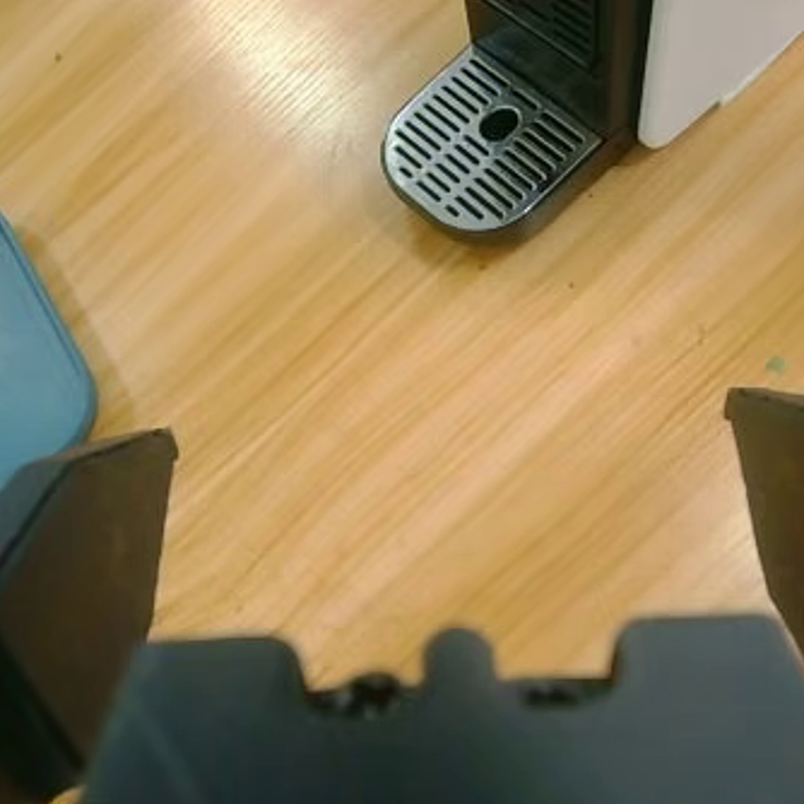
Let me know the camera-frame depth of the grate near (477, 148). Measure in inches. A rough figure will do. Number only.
13
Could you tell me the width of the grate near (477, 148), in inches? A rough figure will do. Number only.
3
